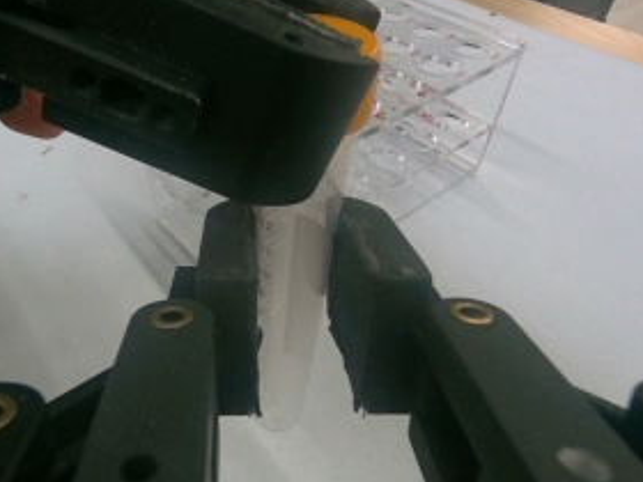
(1) Which of point (x=621, y=354) or point (x=311, y=411) is the shorter distance from the camera?
Solution: Point (x=311, y=411)
(2) Distance of point (x=625, y=12) from the lens? A rough figure will do.
Solution: Approx. 219 cm
(3) Say whether point (x=478, y=182) is located less than 14 cm from the camera that shot this. Answer yes or no.
Solution: No
(4) Would point (x=375, y=301) be farther from the viewpoint than point (x=1, y=269)? Answer yes or no.
Solution: No
(5) Give an estimate of the distance between point (x=311, y=411) and point (x=1, y=269). A rough figure will do.
Solution: Approx. 16 cm
(6) Estimate the distance between the camera and point (x=442, y=138). A rough figure will do.
Solution: Approx. 26 cm
(7) Taking depth into account, what's the distance between point (x=625, y=12) and point (x=375, y=301)? A rough figure will do.
Solution: Approx. 262 cm
